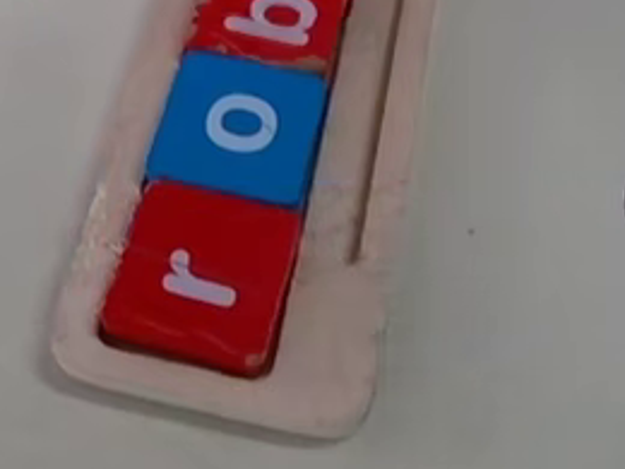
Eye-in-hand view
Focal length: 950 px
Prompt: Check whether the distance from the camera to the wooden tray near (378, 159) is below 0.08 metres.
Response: No

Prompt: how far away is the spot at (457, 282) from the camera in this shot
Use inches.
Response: 7.4 inches

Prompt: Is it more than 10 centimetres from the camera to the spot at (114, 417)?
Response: Yes

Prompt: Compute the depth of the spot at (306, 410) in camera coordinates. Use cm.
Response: 17.2 centimetres

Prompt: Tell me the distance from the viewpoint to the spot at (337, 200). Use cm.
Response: 18.7 centimetres

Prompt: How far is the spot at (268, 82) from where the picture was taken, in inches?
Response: 7.6 inches

